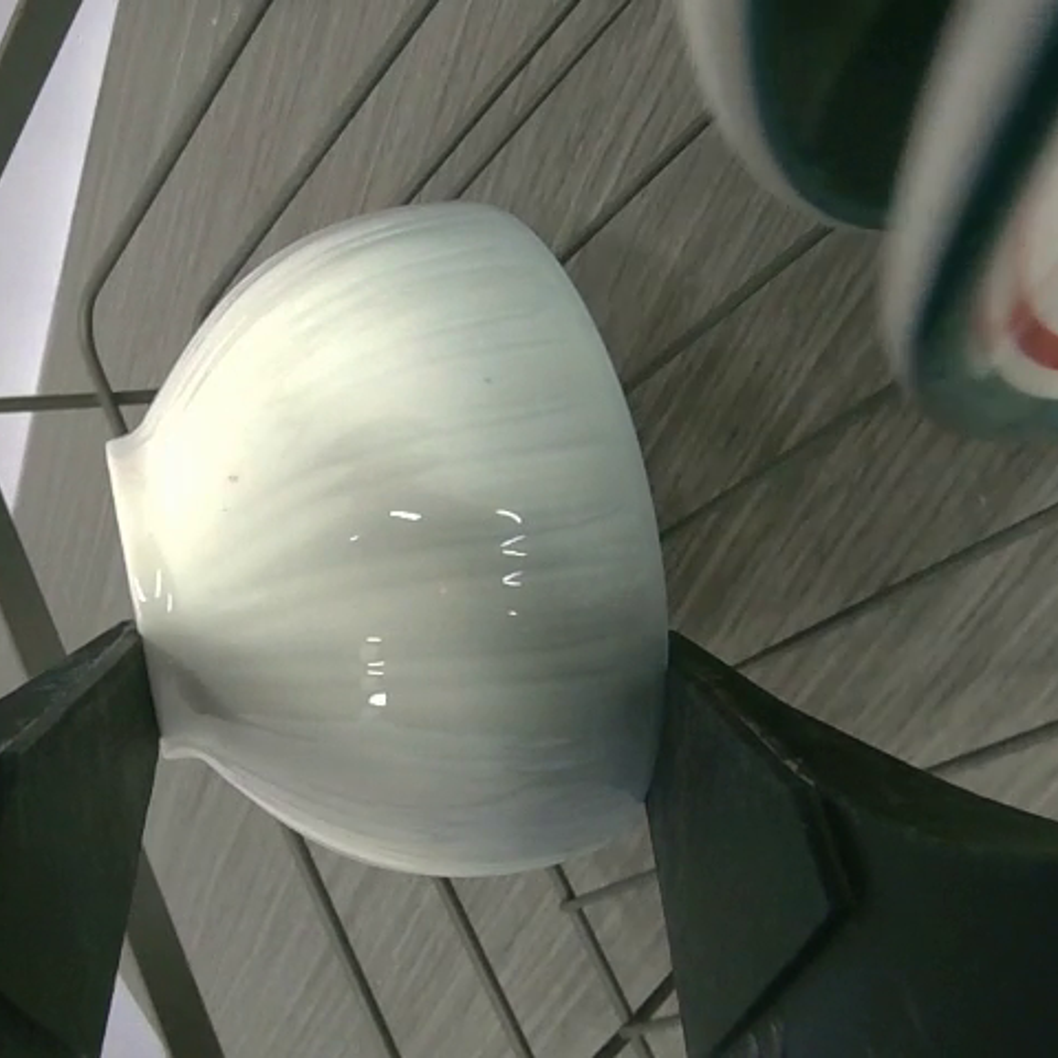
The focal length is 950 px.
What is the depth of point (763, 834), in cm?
9.2
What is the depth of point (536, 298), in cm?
12.4
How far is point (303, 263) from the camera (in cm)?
13.0
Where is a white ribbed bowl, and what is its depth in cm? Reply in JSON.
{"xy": [389, 534], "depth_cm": 11.7}
